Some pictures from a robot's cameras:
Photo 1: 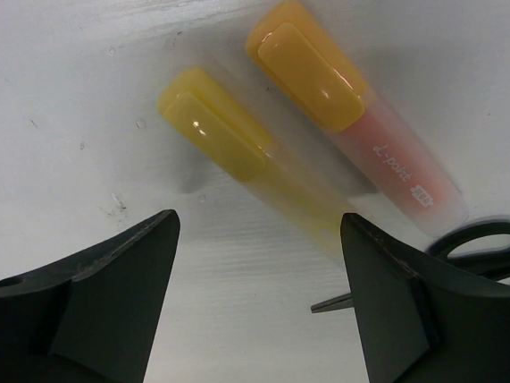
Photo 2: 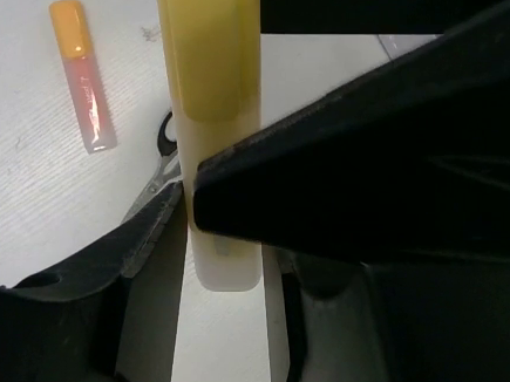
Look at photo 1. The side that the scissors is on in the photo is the right.
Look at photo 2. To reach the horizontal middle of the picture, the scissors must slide right.
